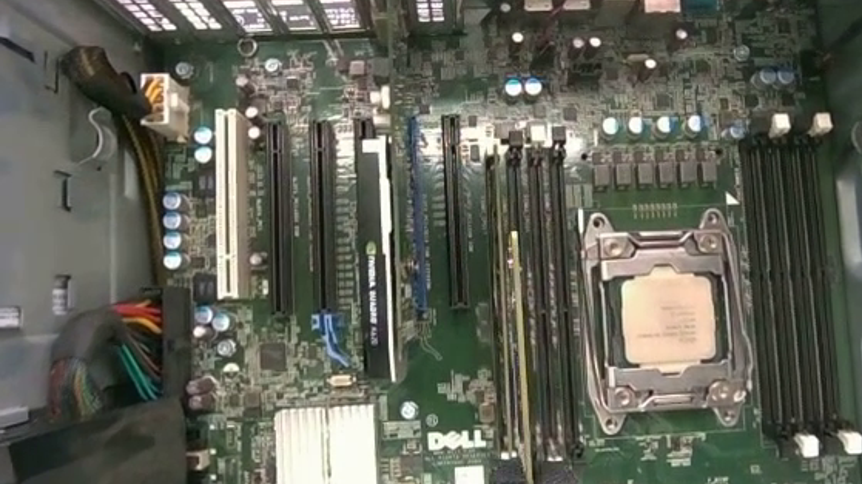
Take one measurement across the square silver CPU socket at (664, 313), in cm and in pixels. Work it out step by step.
Real size ≈ 8.2 cm
Opposite edges: (661, 232), (669, 409)
Size in the image = sqrt((669 - 661)^2 + (409 - 232)^2) = 177 px
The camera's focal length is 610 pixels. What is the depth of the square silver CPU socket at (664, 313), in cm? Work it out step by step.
Distance from the camera = focal length * real size / size in the image = 610 * 8.2 / 177 = 28.3 cm
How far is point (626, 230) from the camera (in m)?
0.292
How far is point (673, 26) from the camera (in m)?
0.291
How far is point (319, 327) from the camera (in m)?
0.268
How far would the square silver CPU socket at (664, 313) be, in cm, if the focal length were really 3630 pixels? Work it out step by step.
Distance from the camera = focal length * real size / size in the image = 3630 * 8.2 / 177 = 168.2 cm
